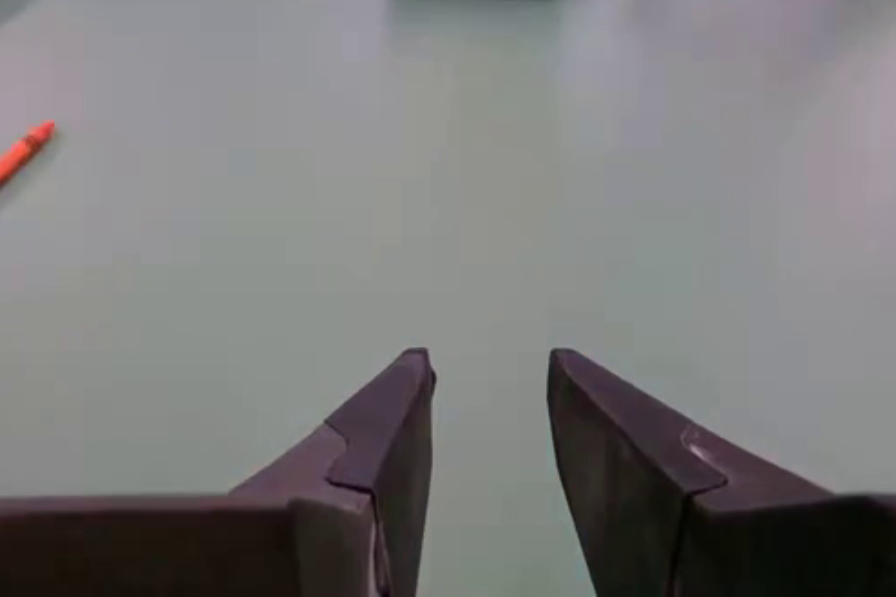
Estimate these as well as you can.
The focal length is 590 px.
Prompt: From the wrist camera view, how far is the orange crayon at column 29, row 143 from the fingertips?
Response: 12.4in

